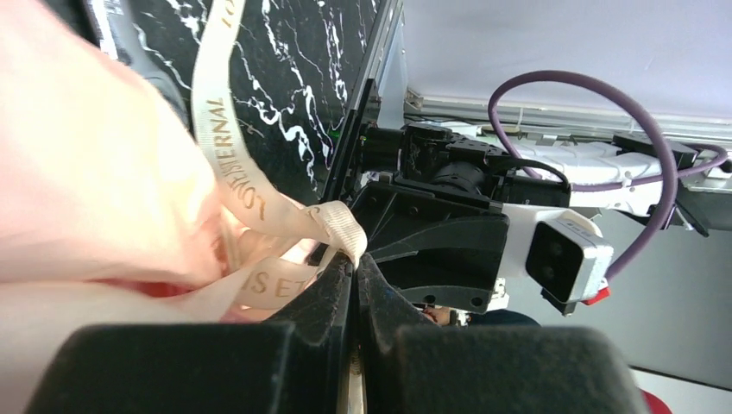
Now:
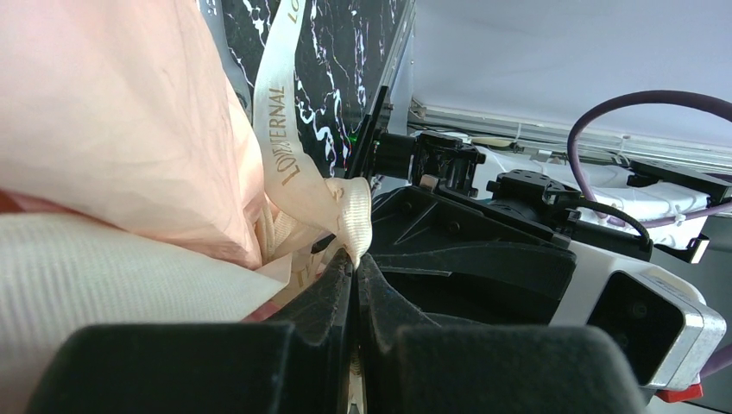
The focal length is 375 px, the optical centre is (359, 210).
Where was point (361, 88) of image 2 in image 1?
[339, 82]
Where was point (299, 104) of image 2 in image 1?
[258, 105]
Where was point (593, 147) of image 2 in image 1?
[601, 128]
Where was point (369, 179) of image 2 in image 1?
[360, 177]
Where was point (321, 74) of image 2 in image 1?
[284, 71]
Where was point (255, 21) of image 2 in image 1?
[186, 19]
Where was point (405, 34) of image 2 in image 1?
[392, 23]
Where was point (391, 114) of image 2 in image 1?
[381, 107]
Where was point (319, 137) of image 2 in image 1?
[289, 137]
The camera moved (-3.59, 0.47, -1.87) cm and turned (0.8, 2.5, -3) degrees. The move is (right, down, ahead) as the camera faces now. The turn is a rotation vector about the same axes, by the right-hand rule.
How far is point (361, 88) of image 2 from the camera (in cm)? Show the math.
Same point in image 1: (339, 82)
Lens distortion: small
Corrected for the turn = (339, 82) rotated by (-0.8, -2.5, 3) degrees = (329, 86)
Shift in x = 329 - 361 = -32 px
Pixels from centre = 329 - 359 = -30 px
Depth = (focal length * move right - pixels from centre * move ahead) / shift = (375 * (-3.59) - (-30) * (-1.87)) / (-32) = (-1346.25 - 56.1) / (-32) = -1402.35 / (-32) = 43.8 cm
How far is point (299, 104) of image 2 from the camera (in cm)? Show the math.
Same point in image 1: (258, 105)
Lens distortion: small
Corrected for the turn = (258, 105) rotated by (-0.8, -2.5, 3) degrees = (246, 104)
Shift in x = 246 - 299 = -53 px
Pixels from centre = 246 - 359 = -113 px
Depth = (focal length * move right - pixels from centre * move ahead) / shift = (375 * (-3.59) - (-113) * (-1.87)) / (-53) = (-1346.25 - 211.31) / (-53) = -1557.56 / (-53) = 29.4 cm
